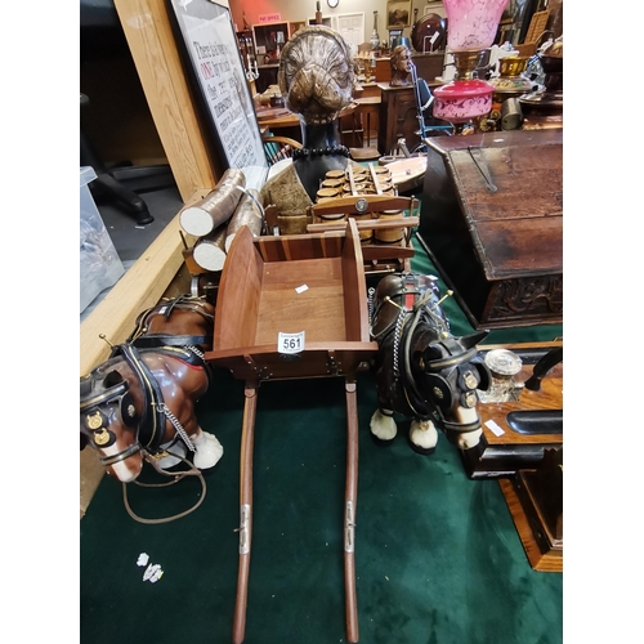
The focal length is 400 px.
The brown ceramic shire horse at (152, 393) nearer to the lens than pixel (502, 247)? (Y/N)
Y
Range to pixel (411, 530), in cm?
roughly 44.1 cm
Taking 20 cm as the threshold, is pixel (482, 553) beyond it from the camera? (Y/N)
Y
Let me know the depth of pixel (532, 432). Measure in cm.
roughly 45.2 cm
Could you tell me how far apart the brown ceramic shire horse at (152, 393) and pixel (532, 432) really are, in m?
roughly 0.413 m
